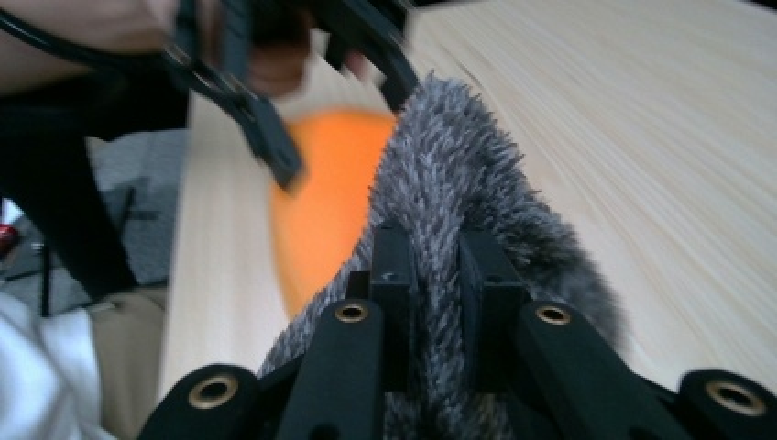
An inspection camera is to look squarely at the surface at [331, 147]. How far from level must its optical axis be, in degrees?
76 deg
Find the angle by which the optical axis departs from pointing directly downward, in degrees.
43 deg
